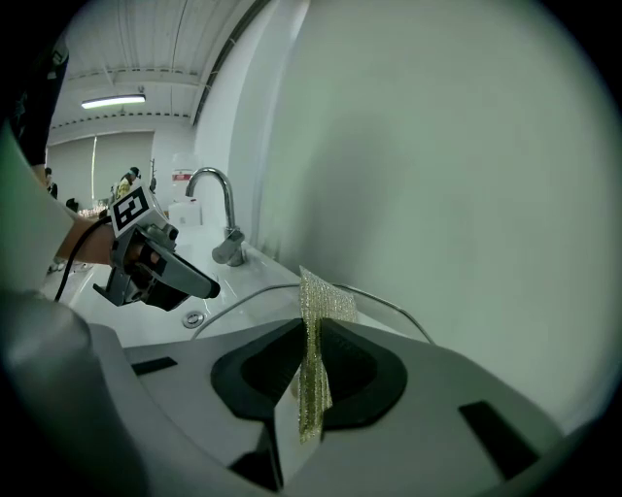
Tell me the distance between the drain seen at (193,317) and the spot at pixel (292,279). [metres]

0.331 metres

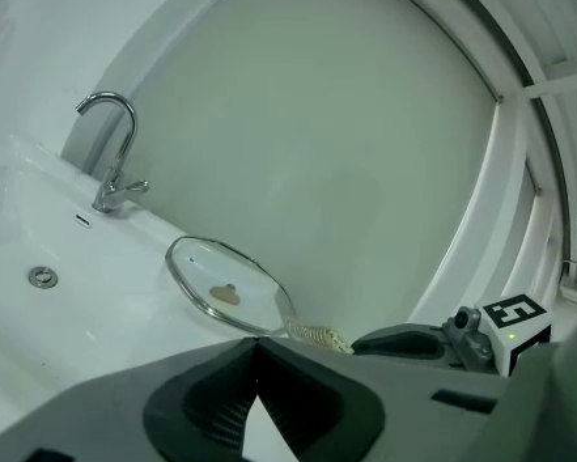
Tell me the distance between the chrome faucet seen at (107,194) and the spot at pixel (187,293). [metres]

0.281 metres

